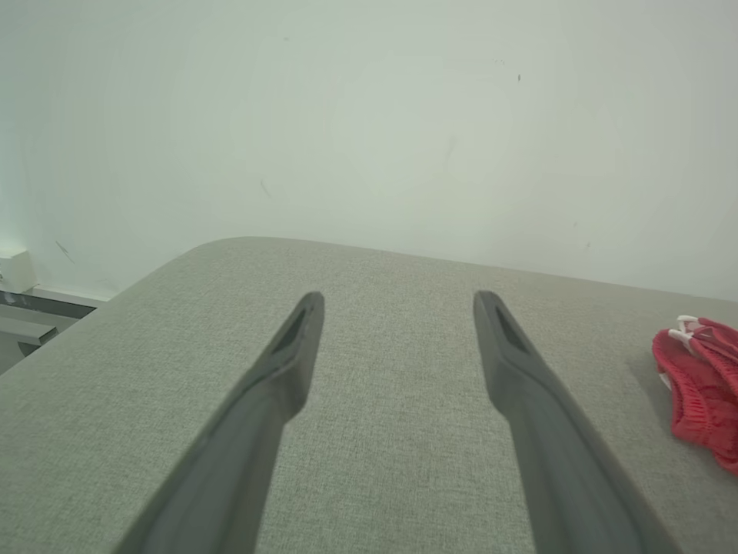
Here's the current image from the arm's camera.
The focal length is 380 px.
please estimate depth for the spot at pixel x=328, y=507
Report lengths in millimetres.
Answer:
198 mm
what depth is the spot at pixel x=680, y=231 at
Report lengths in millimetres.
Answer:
594 mm
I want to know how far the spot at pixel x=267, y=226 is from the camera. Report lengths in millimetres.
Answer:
722 mm
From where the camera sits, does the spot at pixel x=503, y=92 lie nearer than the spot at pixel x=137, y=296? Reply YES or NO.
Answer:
NO
